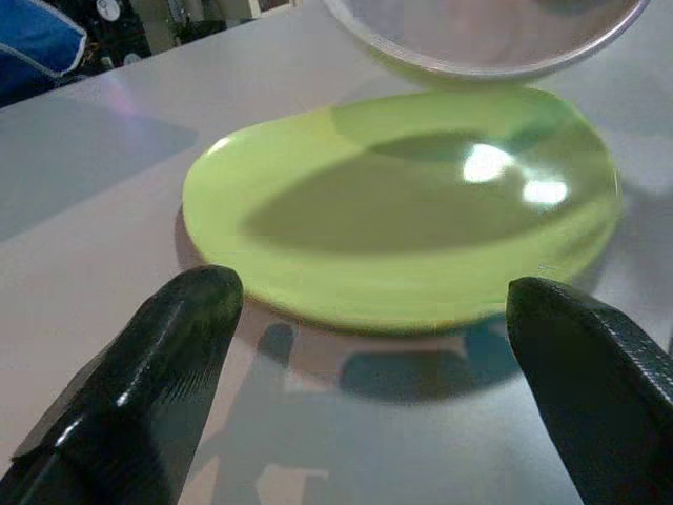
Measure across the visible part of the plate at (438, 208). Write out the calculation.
Actual size ≈ 18.8 cm
Opposite edges: (198, 249), (616, 179)
Size in the image = √((616 - 198)² + (249 - 179)²) = 424 px
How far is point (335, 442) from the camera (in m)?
0.127
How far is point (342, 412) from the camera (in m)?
0.133
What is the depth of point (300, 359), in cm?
14.8
